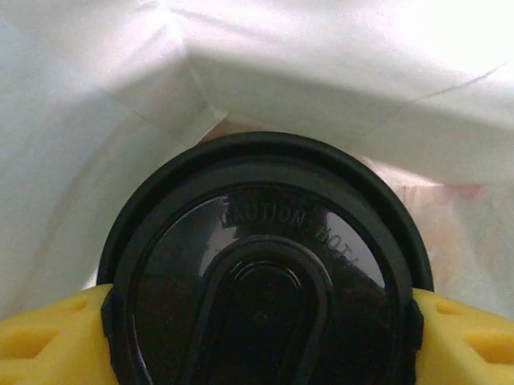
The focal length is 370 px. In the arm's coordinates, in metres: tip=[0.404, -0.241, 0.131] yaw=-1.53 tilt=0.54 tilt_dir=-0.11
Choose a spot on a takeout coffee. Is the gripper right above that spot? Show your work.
Takeout coffee: pixel (265, 280)
Where the gripper would land: (260, 310)
Error right in the picture ≈ -0.001 m
Error up in the picture ≈ 0.010 m
Picture right, in the arm's axes = (cos(yaw), sin(yaw)) = (cos(-1.53), sin(-1.53)) = (0.041, -0.999)
Picture up, in the arm's axes = (-sin(yaw), cos(yaw)) = (0.999, 0.041)
Move = error right × picture right + error up × picture up = -0.001 × (0.041, -0.999) + 0.010 × (0.999, 0.041) = (0.010, 0.001) m
Goal = tip + move = (0.404, -0.241) + (0.010, 0.001) = (0.414, -0.240) m
Length of the move = √(0.010² + 0.001²) = 0.010 m
Lined up (within 0.02 m)? 0.010 < 0.02, so yes
